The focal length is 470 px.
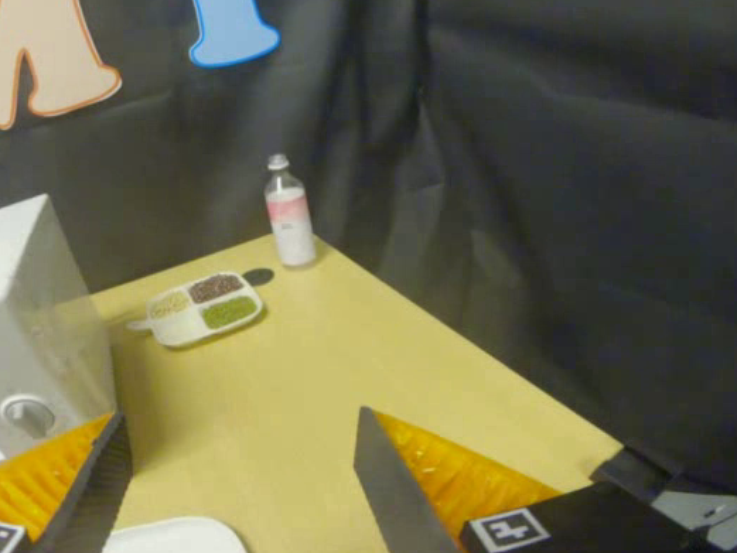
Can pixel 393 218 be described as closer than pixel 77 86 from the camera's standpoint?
No

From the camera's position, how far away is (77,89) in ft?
1.64

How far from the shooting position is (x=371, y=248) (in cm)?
93.7

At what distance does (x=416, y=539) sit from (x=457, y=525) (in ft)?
0.04

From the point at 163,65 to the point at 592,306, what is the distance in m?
0.86

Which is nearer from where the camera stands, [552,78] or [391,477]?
[391,477]

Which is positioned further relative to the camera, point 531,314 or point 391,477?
point 531,314

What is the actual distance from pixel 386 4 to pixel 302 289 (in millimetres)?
596

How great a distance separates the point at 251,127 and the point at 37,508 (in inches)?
27.96

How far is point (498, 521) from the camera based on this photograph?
0.08 meters

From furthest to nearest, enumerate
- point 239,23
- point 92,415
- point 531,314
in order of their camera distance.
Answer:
point 531,314 > point 239,23 > point 92,415

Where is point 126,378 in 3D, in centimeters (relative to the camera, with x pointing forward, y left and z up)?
(48.2, 28.7, -15.1)

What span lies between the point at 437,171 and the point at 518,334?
1.422ft

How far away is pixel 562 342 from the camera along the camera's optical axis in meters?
0.86

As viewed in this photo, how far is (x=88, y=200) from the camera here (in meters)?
0.59

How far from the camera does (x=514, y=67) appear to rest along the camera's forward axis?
665 mm

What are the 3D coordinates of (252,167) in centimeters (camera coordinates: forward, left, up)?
(71.6, 19.0, 20.8)

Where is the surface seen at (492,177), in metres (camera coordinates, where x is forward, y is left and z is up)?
(0.819, -0.246, 0.202)

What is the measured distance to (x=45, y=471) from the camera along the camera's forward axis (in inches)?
3.33

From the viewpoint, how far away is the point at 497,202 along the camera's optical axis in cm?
84.7

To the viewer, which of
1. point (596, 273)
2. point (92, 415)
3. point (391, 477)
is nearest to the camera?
point (391, 477)

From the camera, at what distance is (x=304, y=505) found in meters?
0.34

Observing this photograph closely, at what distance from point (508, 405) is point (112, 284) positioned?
25.54 inches
